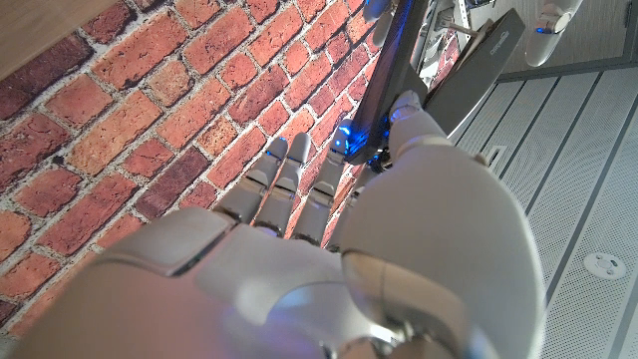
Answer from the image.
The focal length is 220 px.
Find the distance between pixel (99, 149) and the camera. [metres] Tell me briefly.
Relative to the camera, pixel (99, 149) sits at a depth of 0.450m.

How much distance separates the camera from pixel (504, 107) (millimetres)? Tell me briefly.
Along the camera's viewing axis, pixel (504, 107) is 1685mm out.

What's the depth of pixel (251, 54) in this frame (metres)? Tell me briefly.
From the viewpoint of this photo, pixel (251, 54) is 0.568m away.

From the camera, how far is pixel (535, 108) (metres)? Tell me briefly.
Seen from the camera, pixel (535, 108) lies at a depth of 1.534m.

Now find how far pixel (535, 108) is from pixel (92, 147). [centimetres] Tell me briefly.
A straight line from pixel (92, 147) to pixel (535, 108) would be 226.2cm long.

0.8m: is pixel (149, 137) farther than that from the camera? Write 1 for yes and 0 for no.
0

